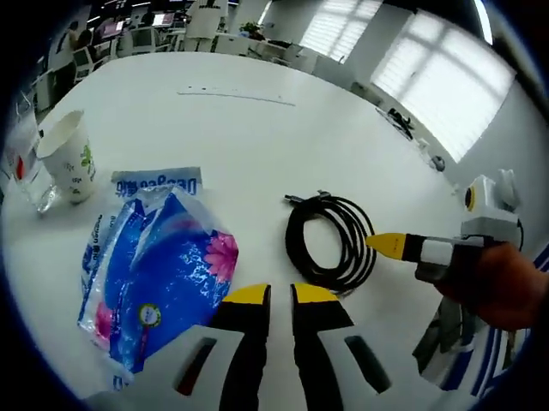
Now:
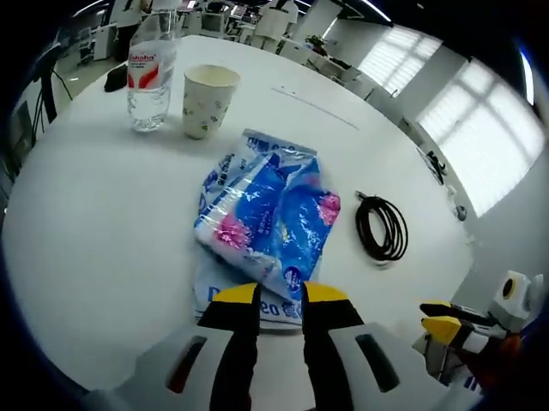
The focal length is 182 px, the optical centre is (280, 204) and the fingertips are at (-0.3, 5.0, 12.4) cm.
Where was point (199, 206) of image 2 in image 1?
[82, 295]
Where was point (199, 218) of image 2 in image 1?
[81, 312]
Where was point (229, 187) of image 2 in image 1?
[100, 261]
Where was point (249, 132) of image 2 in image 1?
[116, 176]
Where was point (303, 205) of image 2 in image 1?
[183, 259]
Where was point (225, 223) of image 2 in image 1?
[99, 312]
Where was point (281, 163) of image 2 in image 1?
[146, 208]
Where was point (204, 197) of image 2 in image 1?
[84, 281]
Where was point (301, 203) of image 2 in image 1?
[181, 257]
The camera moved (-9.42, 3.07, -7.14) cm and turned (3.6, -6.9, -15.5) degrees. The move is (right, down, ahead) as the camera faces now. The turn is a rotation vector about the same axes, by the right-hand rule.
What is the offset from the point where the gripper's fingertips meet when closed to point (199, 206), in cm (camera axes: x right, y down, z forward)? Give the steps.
In image 1: (82, 295)
Lens distortion: too large to triangulate
Depth ~ 14.9 cm
Right of the camera ~ -7.2 cm
Down from the camera ~ 0.2 cm
From the fingertips = (right, down, depth) - fingertips = (-7.2, 0.2, 14.9) - (-0.3, 5.0, 12.4) = (-6.9, -4.8, 2.5) cm
If I closed now, would that point be between the fingertips? no
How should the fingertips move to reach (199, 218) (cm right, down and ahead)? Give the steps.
In image 1: (81, 312)
Lens distortion: too large to triangulate
Depth ~ 13.3 cm
Right of the camera ~ -6.4 cm
Down from the camera ~ 1.1 cm
From the fingertips = (right, down, depth) - fingertips = (-6.4, 1.1, 13.3) - (-0.3, 5.0, 12.4) = (-6.1, -3.9, 0.9) cm
If I closed now, would that point be between the fingertips? no
